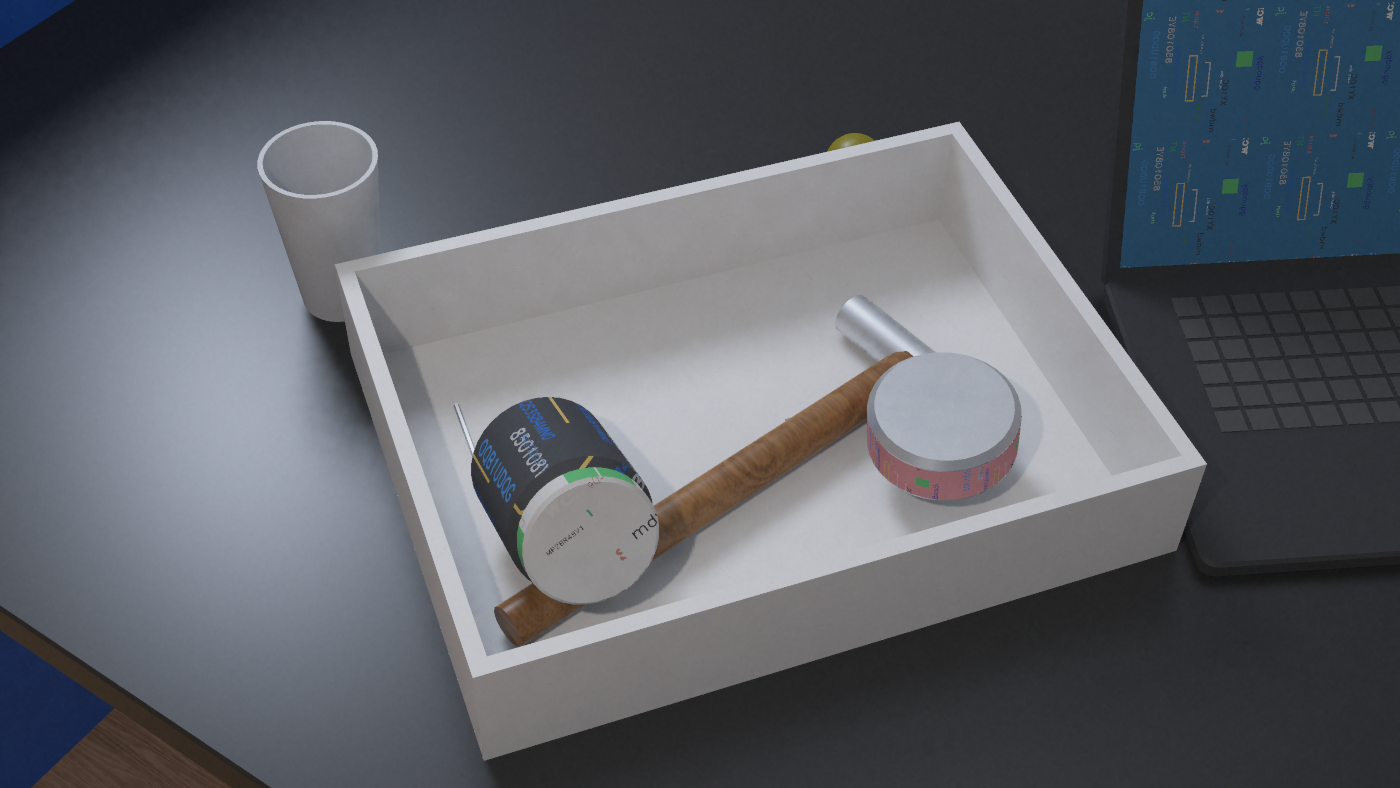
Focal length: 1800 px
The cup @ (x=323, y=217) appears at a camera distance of 103.7cm.
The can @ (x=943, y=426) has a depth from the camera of 98.3cm.
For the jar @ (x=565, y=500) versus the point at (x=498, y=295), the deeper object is the point at (x=498, y=295).
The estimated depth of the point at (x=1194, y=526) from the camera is 100.1cm.
